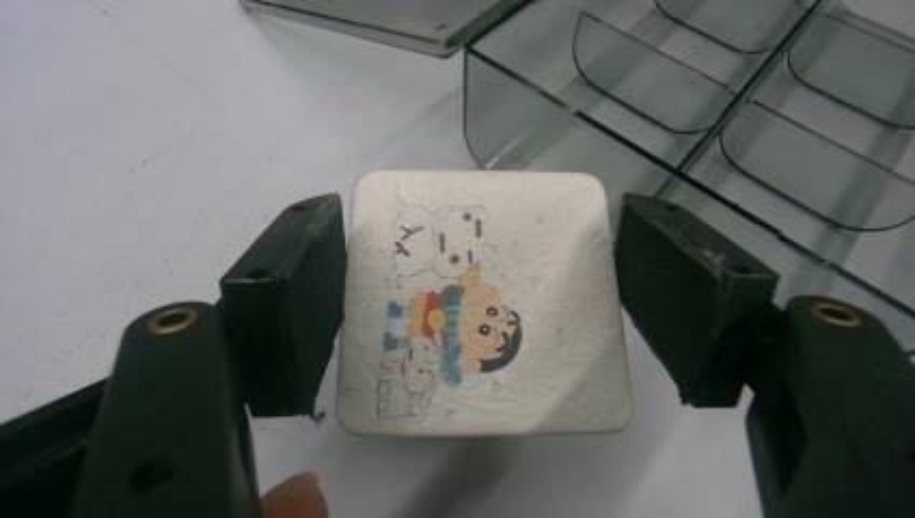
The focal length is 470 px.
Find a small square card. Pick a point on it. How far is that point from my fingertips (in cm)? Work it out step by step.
Where the fingertips would meet: pixel (478, 239), depth ≈ 10.8 cm
Small square card: pixel (484, 346), depth ≈ 8.8 cm
Ahead = object depth − fingertip depth = 8.8 − 10.8 = -2.0 cm
Right of the fingertips ≈ 0.0 cm
Down from the fingertips ≈ 2.1 cm
Distance = √(ahead² + right² + down²) = √((-2.0)² + 0.0² + 2.1²) = 2.9 cm
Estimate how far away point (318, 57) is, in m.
0.184
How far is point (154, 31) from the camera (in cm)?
18.9
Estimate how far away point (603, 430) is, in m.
0.085
